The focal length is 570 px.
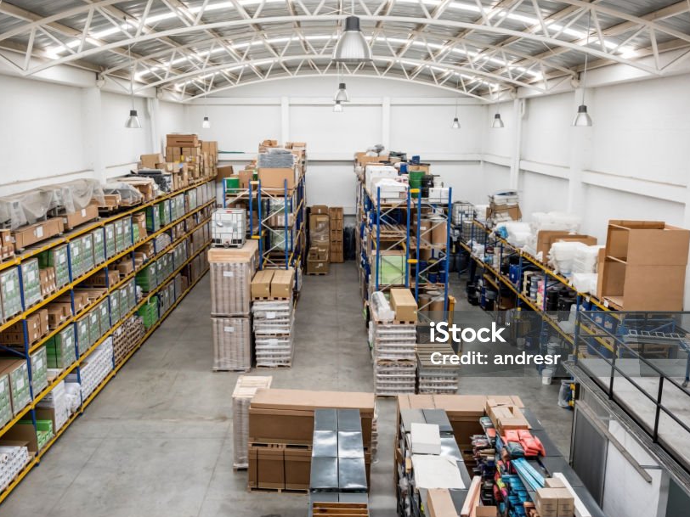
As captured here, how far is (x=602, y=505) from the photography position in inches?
278

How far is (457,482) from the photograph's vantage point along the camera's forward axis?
6.11 metres

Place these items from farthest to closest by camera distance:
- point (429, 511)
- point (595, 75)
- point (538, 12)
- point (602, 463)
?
point (595, 75)
point (538, 12)
point (602, 463)
point (429, 511)

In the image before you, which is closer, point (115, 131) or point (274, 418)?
point (274, 418)

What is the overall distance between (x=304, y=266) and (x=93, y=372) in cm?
1114

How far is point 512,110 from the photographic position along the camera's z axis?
21.2 m

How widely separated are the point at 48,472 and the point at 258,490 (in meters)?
3.13

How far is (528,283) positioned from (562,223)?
6.26 ft

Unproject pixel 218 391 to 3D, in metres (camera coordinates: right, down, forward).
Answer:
(-2.41, 2.54, 10.85)

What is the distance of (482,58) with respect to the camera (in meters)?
17.3

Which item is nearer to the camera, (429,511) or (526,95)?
(429,511)

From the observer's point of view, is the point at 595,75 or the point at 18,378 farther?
the point at 595,75

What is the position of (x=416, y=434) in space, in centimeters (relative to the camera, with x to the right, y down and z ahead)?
(86, 210, 686)

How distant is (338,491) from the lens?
5986mm

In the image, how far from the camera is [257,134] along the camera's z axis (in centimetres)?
2415

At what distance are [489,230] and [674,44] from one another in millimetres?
7786

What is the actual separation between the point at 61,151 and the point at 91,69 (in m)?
2.42

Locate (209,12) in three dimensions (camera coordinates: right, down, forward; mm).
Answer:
(-3108, -5648, 12856)

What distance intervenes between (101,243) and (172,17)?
5374 millimetres

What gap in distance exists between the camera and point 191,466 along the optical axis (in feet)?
27.8

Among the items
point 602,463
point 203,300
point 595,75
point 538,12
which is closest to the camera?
point 602,463

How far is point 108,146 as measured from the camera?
1638 centimetres

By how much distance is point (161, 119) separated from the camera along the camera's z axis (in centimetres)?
2082
